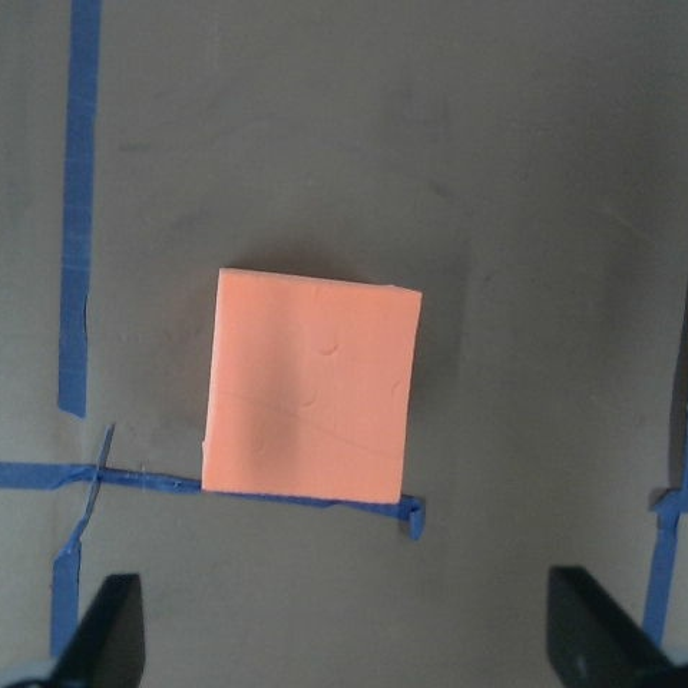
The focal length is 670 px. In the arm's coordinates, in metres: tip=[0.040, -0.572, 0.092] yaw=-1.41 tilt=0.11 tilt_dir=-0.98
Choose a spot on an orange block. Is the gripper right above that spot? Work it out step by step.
Orange block: at (311, 354)
Spot straight below the gripper: (299, 482)
Gap right in the image ≈ -0.002 m
Gap up in the image ≈ 0.054 m
Image right, in the arm's axes = (cos(yaw), sin(yaw)) = (cos(-1.41), sin(-1.41)) = (0.160, -0.987)
Image up, in the arm's axes = (-sin(yaw), cos(yaw)) = (0.987, 0.160)
Move = gap right · image right + gap up · image up = -0.002 · (0.160, -0.987) + 0.054 · (0.987, 0.160) = (0.053, 0.011) m
New position = tip + move = (0.040, -0.572) + (0.053, 0.011) = (0.093, -0.561) m
Distance to move = √(0.053² + 0.011²) = 0.054 m
Lined up (within 0.02 m)? 0.054 ≥ 0.02, so no
